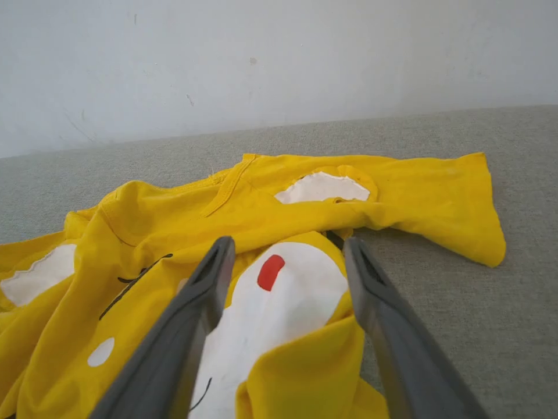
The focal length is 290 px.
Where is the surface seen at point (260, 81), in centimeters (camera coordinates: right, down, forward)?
(-2.9, -19.4, 43.8)

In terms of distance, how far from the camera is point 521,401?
0.415ft

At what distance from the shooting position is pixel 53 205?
0.314m

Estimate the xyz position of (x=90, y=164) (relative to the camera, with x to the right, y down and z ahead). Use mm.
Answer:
(-243, -57, 375)

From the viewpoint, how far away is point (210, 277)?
0.087m

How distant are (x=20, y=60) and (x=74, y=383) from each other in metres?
0.574

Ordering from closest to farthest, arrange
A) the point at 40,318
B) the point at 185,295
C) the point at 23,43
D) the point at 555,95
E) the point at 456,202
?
1. the point at 185,295
2. the point at 40,318
3. the point at 456,202
4. the point at 555,95
5. the point at 23,43

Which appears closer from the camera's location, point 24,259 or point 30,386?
point 30,386

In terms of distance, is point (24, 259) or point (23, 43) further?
point (23, 43)

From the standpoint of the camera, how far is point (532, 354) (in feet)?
0.453

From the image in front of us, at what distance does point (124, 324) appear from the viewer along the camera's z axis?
17.4 centimetres

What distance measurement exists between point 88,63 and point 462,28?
1.799 ft

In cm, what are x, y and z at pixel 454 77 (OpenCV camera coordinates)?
(24.0, -18.1, 38.4)

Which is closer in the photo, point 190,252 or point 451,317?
point 451,317

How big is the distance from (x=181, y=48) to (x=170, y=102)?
0.099m

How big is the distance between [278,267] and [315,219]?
0.155 ft

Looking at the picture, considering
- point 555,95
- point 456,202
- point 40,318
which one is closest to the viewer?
point 40,318

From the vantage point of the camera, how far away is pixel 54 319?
168mm

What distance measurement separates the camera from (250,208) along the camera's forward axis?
0.787 feet

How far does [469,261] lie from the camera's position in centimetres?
18.0

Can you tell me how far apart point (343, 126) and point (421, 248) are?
193mm

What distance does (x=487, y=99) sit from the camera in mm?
395

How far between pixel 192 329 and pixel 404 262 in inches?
6.09
